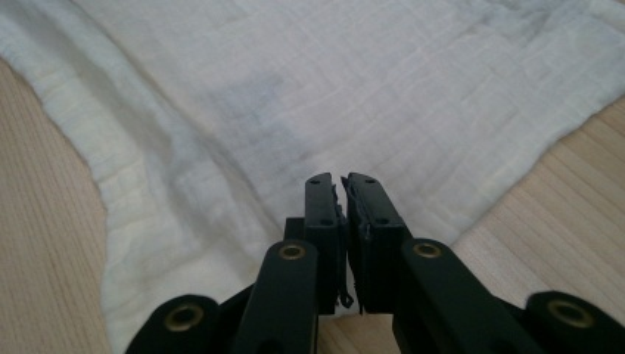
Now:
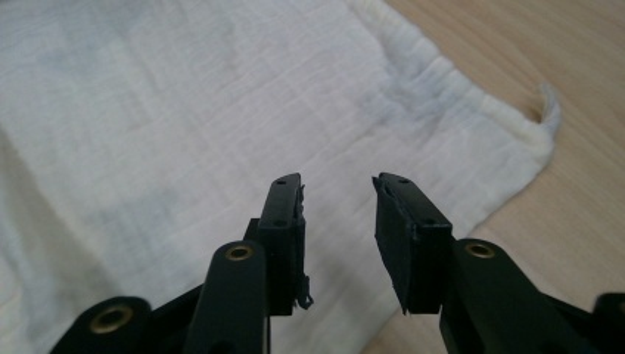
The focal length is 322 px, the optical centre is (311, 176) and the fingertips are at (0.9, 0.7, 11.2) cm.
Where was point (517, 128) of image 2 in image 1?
out of view
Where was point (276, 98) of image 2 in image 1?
out of view
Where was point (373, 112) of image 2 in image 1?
[475, 11]
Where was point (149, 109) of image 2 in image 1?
[244, 7]
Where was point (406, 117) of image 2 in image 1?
[510, 14]
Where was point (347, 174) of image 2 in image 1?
[452, 66]
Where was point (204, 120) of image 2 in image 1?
[301, 15]
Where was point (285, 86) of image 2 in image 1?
out of view
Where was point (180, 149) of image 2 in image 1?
[280, 40]
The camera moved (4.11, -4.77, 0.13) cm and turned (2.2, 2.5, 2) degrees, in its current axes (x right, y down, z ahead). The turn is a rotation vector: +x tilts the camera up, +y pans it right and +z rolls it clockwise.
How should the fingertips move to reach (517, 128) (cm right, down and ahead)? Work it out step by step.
Same point in image 1: out of view, so can't triangulate
Estimated depth ≈ 16.8 cm
Right of the camera ≈ 10.9 cm
Down from the camera ≈ -2.5 cm
From the fingertips = (right, down, depth) - fingertips = (10.9, -2.5, 16.8) - (0.9, 0.7, 11.2) = (10.0, -3.2, 5.6) cm
Would the fingertips close on that exact spot? no
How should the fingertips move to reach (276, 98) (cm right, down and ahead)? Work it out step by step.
Same point in image 1: out of view, so can't triangulate
Estimated depth ≈ 17.6 cm
Right of the camera = (x - centre x) · depth / focal length = (276 - 311) · 17.6 / 322 = -1.9 cm
Down from the camera = (y - centre y) · depth / focal length = (98 - 176) · 17.6 / 322 = -4.3 cm
From the fingertips = (right, down, depth) - fingertips = (-1.9, -4.3, 17.6) - (0.9, 0.7, 11.2) = (-2.8, -5.0, 6.4) cm
Would the fingertips close on that exact spot? no
